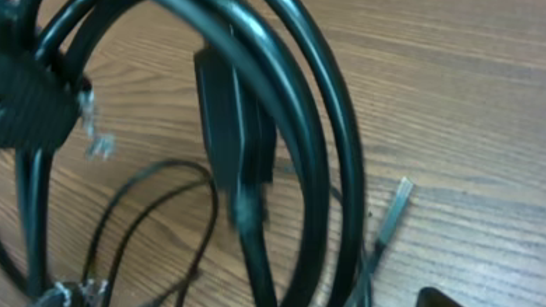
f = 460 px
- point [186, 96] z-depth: 17 inches
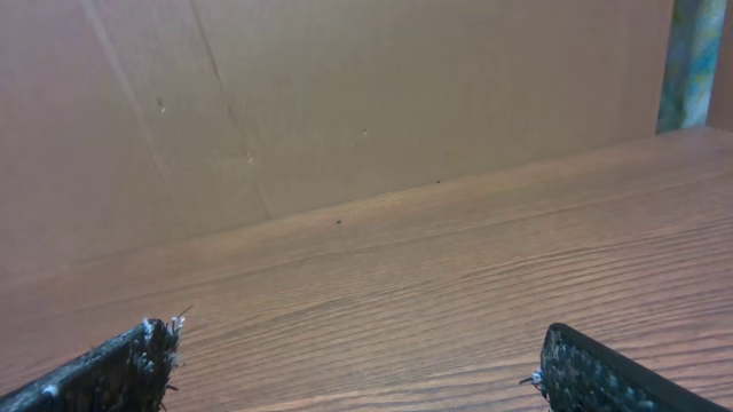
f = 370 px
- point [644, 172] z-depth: 20 inches
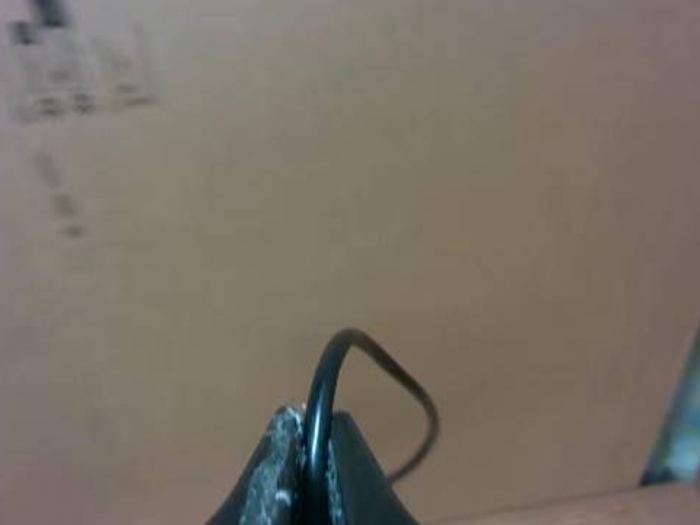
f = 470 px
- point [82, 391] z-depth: 19 inches
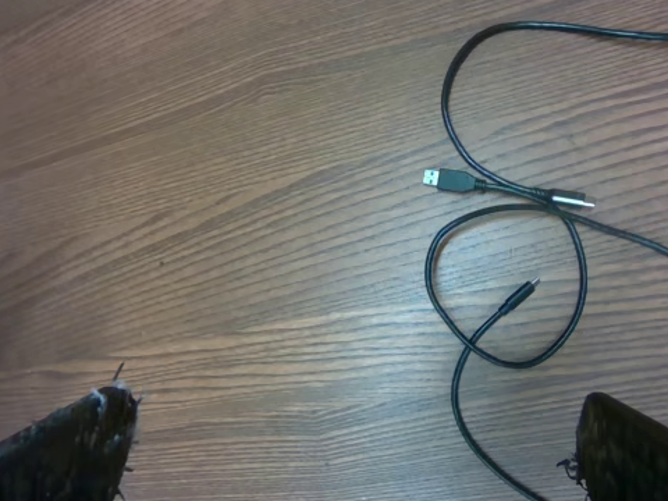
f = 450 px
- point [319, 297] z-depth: 15 inches
